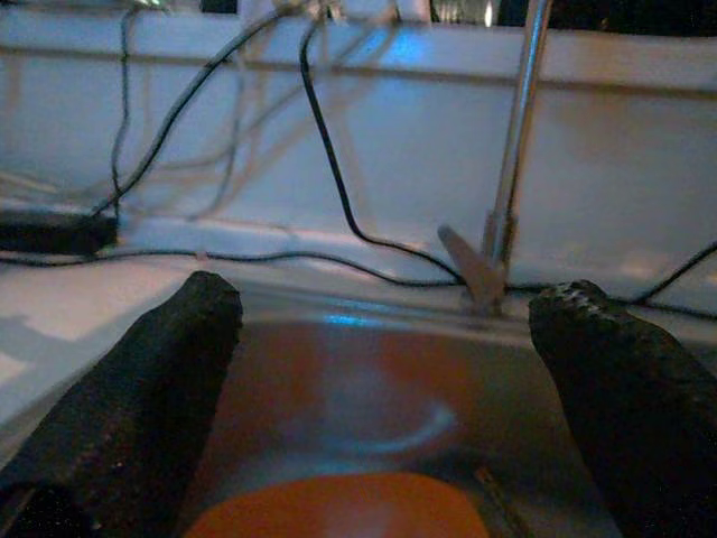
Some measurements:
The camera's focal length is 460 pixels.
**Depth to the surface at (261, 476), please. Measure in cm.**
around 40.2 cm

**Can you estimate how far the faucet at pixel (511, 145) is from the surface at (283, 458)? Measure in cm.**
around 33.9 cm

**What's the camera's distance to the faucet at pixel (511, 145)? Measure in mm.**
around 366 mm

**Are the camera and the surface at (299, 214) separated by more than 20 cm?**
yes

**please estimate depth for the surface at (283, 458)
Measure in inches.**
around 16.1 in

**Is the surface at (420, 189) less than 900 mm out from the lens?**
yes

